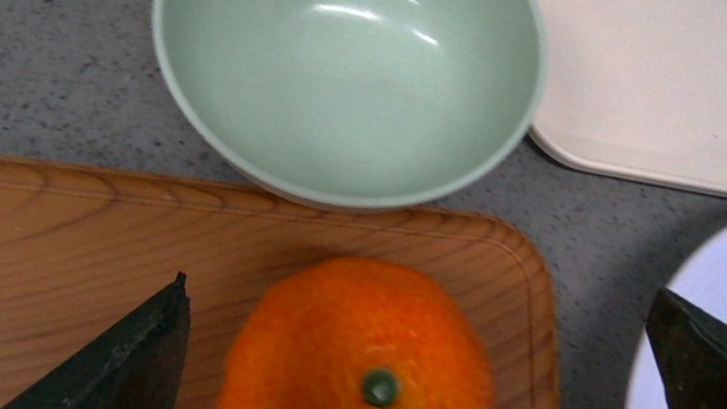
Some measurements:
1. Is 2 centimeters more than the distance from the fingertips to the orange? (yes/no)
no
